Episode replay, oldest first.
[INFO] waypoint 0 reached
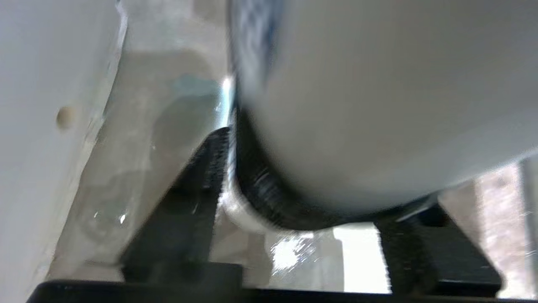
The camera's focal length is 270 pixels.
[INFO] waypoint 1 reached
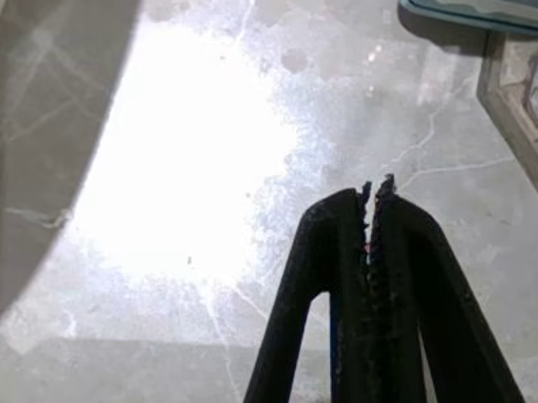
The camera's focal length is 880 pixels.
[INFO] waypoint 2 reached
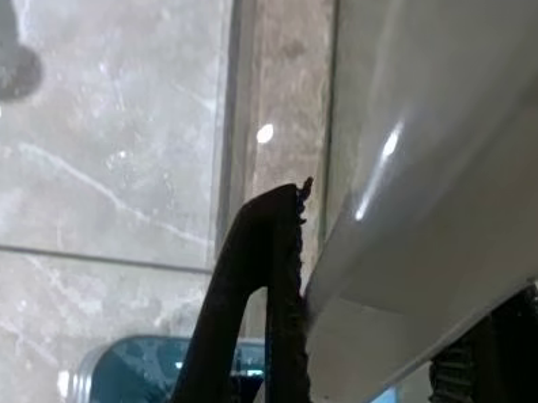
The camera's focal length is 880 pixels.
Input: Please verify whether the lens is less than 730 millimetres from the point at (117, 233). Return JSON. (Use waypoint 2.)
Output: {"answer": true}
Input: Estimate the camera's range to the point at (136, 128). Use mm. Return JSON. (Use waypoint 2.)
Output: {"answer_mm": 482}
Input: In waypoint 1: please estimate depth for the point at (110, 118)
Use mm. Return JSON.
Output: {"answer_mm": 602}
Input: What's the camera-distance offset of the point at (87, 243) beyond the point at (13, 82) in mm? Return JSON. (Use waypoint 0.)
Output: {"answer_mm": 52}
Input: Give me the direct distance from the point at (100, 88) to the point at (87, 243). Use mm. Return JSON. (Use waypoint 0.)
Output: {"answer_mm": 130}
